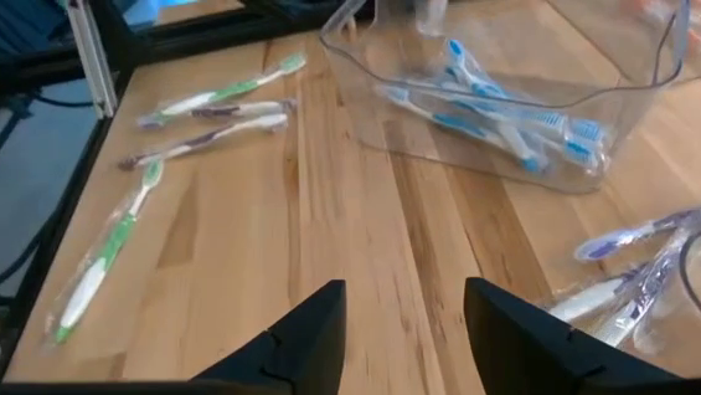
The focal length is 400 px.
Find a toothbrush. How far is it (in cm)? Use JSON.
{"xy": [94, 275], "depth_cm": 32.7}
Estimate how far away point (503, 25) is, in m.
0.49
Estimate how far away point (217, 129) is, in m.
0.42
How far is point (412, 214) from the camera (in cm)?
33.1
